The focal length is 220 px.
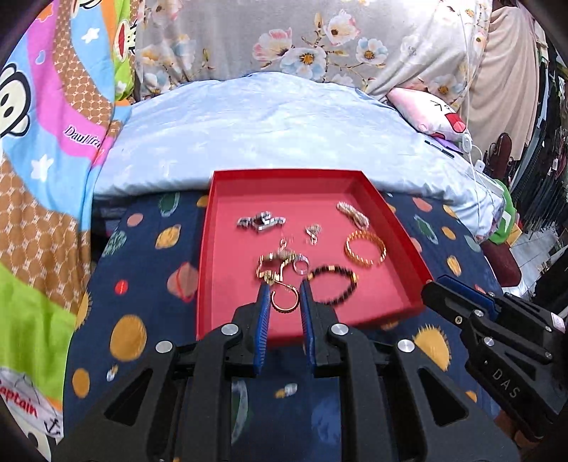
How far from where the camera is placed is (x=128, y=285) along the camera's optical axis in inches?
8.28

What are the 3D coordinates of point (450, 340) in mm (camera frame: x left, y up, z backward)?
(-211, -139, -191)

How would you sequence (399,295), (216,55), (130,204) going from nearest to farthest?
(399,295) → (130,204) → (216,55)

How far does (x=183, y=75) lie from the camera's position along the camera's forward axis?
76.7 cm

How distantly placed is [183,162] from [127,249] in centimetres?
17.4

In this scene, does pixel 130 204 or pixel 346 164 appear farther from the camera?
pixel 346 164

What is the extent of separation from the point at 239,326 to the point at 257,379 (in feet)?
0.42

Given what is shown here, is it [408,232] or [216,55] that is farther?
[216,55]

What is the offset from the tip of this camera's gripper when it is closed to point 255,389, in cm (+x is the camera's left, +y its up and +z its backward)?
(2.5, -10.7, -2.7)

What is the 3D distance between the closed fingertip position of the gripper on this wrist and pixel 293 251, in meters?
0.14

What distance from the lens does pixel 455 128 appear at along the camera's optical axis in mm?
699

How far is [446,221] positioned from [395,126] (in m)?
0.53

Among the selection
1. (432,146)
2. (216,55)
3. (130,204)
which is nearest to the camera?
(130,204)

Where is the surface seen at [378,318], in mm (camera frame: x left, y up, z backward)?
(-83, -77, -169)

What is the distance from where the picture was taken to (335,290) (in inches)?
9.39

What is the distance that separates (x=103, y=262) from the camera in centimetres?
22.5

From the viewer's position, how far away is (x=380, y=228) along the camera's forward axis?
298 mm

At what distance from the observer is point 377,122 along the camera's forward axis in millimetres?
695

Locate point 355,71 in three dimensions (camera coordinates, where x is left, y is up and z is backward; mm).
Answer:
(-357, 793, -831)

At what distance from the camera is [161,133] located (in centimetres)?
41.0

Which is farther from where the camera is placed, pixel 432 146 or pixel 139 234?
pixel 432 146

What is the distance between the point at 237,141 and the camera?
40.5 cm

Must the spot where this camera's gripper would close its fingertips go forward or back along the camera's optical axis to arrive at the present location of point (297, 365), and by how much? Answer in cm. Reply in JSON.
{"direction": "forward", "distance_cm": 4.6}

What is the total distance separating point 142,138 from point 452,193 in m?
0.74

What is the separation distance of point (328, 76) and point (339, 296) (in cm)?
106.4

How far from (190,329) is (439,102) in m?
1.22

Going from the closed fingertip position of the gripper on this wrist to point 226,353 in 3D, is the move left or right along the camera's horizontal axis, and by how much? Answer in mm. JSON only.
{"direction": "left", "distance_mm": 21}
